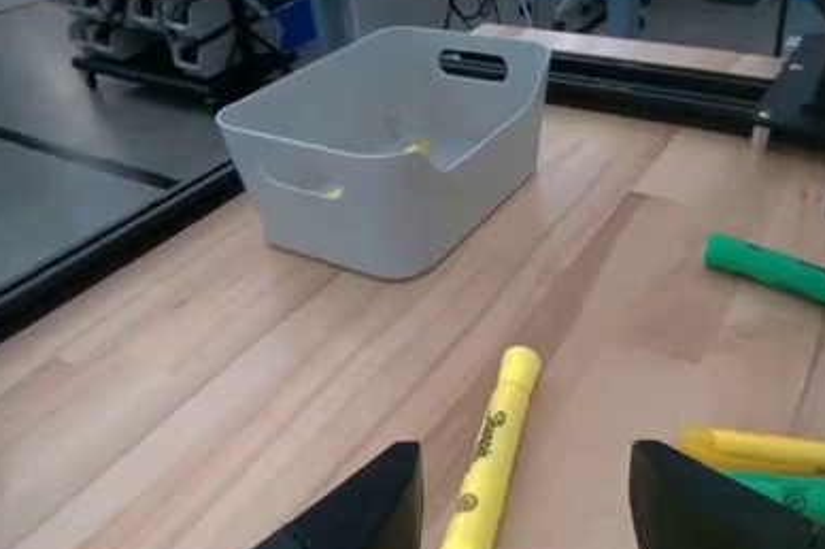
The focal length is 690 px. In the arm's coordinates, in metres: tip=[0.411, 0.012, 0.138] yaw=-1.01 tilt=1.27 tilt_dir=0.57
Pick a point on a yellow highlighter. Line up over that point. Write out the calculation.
Yellow highlighter: pixel (490, 458)
Spot straight below the gripper: below the picture
Error right in the picture: about -0.004 m
Error up in the picture: about 0.122 m
Picture right, in the arm's axes = (cos(yaw), sin(yaw)) = (cos(-1.01), sin(-1.01)) = (0.532, -0.847)
Picture up, in the arm's axes = (-sin(yaw), cos(yaw)) = (0.847, 0.532)
Move = error right * picture right + error up * picture up = -0.004 * (0.532, -0.847) + 0.122 * (0.847, 0.532) = (0.101, 0.068) m
Target = tip + move = (0.411, 0.012) + (0.101, 0.068) = (0.512, 0.080) m
Length of the move = sqrt(0.101^2 + 0.068^2) = 0.122 m
Already lined up (within 0.02 m)? 0.122 >= 0.02, so no
